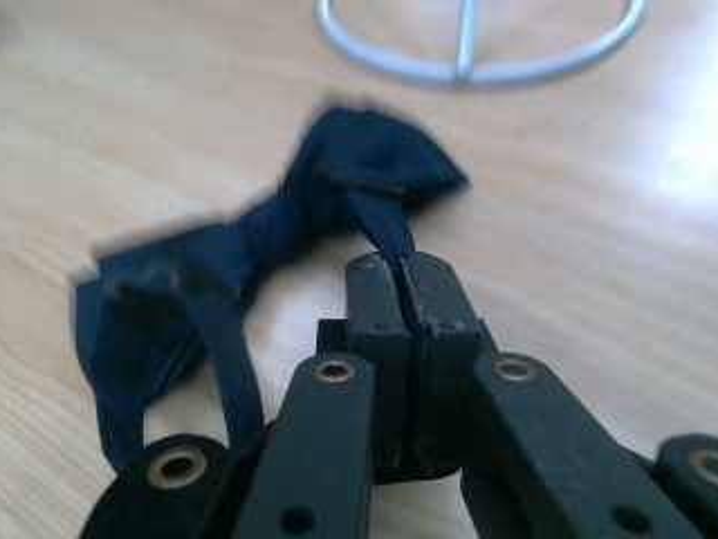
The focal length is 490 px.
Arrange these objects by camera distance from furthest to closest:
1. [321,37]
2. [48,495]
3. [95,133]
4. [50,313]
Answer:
[321,37] > [95,133] > [50,313] > [48,495]

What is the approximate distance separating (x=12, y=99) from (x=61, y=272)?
106 millimetres

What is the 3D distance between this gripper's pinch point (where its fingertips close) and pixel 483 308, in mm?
28

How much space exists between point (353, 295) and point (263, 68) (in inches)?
5.60

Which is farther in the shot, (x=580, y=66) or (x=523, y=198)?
(x=580, y=66)

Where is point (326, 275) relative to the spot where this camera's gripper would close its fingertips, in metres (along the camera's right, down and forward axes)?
(-0.017, -0.005, 0.015)

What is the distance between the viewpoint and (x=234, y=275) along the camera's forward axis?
0.12 m

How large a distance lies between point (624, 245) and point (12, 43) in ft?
0.90

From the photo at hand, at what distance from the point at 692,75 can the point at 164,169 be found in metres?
0.19

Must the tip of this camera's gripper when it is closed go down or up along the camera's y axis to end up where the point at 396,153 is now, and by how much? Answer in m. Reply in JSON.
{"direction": "up", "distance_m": 0.040}

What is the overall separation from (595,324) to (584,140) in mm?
67

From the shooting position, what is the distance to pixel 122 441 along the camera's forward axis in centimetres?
10.5

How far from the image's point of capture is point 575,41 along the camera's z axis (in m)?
0.19

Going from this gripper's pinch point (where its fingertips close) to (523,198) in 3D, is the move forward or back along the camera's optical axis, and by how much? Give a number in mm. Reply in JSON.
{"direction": "forward", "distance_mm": 34}

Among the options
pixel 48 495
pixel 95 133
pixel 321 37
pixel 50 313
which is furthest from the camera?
pixel 321 37

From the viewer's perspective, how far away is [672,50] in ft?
0.59

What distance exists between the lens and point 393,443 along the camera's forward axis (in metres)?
0.08

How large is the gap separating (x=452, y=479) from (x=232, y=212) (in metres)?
0.10

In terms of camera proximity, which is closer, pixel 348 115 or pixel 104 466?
pixel 104 466

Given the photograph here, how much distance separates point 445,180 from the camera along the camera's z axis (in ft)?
0.46

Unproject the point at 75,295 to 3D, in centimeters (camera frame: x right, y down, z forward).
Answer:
(-8.0, 0.7, 13.6)

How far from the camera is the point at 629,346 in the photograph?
117 mm

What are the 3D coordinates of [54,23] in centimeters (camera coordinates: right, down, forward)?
(-14.8, -12.0, 23.5)

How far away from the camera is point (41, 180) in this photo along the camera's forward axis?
0.561 feet

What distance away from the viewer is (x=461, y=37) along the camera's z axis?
17.5 cm

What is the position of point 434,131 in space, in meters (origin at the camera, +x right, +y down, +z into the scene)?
(0.026, -0.047, 0.166)

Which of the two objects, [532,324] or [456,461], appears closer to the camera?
[456,461]
